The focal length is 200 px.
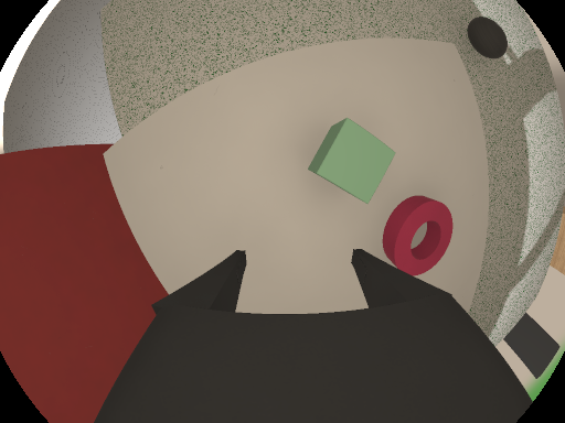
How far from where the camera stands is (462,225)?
0.448 ft

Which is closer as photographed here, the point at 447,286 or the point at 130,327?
the point at 447,286

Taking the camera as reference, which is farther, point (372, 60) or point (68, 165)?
point (68, 165)

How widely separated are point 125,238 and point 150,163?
418 mm

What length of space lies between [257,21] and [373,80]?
93 mm

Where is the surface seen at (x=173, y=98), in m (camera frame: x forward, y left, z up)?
(0.107, 0.076, 0.079)

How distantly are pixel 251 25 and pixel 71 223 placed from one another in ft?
1.532

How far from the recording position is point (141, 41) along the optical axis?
88mm

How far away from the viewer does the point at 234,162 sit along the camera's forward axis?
121 mm

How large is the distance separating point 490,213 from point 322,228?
212mm

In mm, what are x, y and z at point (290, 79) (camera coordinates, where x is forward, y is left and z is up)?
(106, -5, 85)

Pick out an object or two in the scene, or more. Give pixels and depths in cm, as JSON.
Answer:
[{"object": "cube", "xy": [352, 160], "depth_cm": 9.0}]

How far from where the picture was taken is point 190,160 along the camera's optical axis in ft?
0.393

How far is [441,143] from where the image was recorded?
116 mm

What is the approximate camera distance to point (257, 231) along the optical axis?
0.134m

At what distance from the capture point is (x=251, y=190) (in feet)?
0.414

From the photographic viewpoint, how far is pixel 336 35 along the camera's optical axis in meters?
0.096

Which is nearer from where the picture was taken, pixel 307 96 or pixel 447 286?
pixel 307 96
